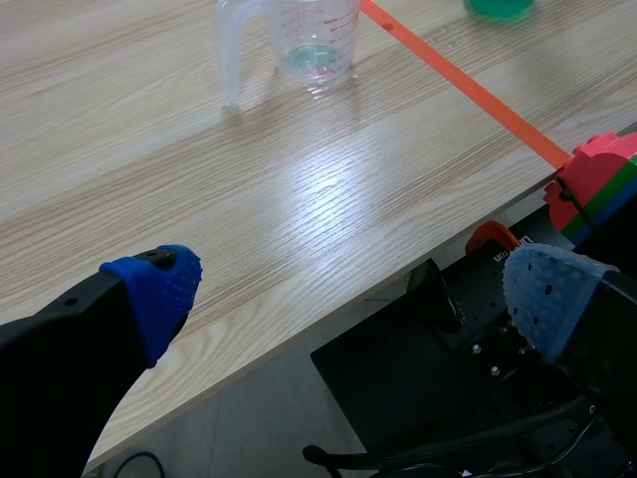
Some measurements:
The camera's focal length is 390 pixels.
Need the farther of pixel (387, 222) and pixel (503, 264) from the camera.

Pixel (503, 264) is the more distant one.

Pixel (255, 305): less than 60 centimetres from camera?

Yes.

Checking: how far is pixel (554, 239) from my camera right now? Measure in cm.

Depth: 52.5 centimetres.

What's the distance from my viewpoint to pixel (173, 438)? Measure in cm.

Estimated at 88.4 centimetres.

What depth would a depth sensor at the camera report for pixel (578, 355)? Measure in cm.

8.6 centimetres from the camera.

